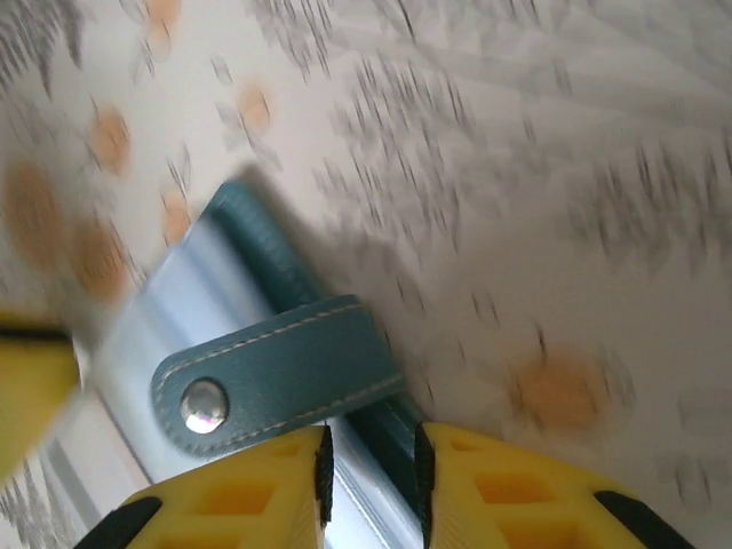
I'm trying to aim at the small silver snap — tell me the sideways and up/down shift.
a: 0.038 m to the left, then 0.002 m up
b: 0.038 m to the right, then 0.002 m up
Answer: a
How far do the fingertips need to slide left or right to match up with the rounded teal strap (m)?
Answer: 0.019 m to the left
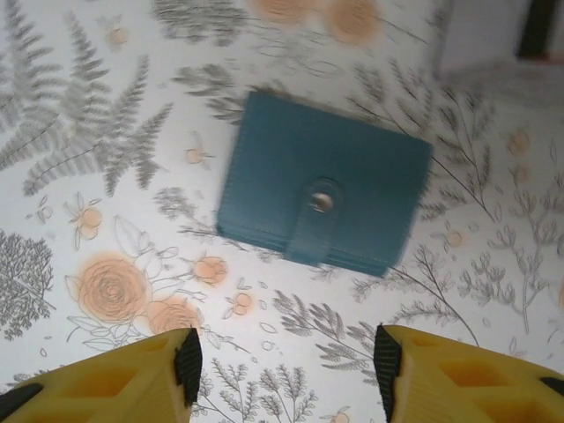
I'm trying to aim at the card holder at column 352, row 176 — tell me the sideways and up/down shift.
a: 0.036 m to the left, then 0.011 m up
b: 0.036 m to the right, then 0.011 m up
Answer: b
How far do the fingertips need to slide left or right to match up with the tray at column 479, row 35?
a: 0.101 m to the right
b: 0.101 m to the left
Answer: a
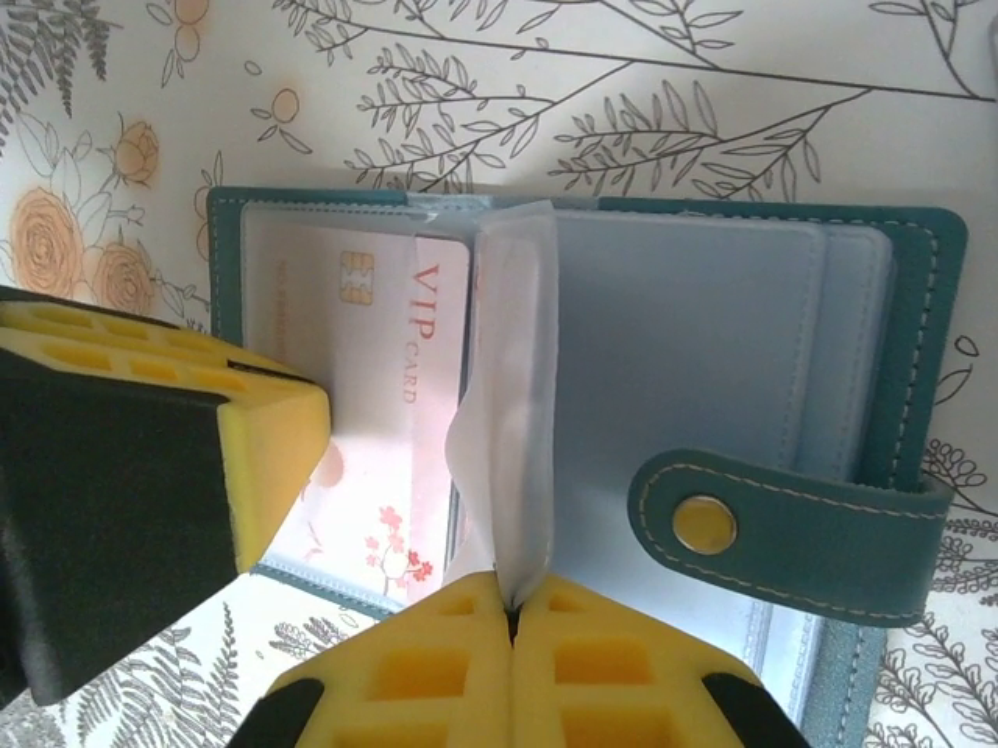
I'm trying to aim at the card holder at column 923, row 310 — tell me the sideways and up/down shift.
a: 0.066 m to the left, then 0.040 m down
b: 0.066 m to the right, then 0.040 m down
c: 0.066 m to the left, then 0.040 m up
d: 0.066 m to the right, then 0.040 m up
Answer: d
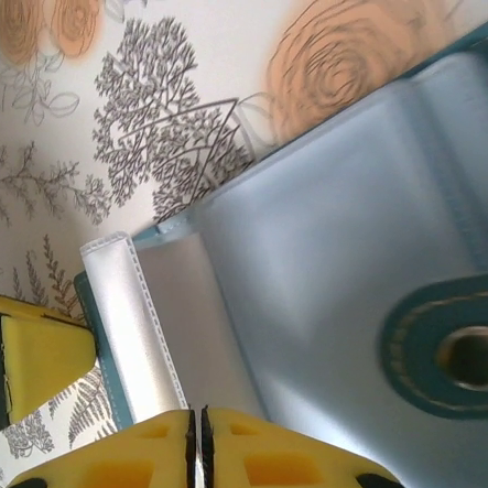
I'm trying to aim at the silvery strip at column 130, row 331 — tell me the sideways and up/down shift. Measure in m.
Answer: 0.019 m to the left, then 0.001 m up
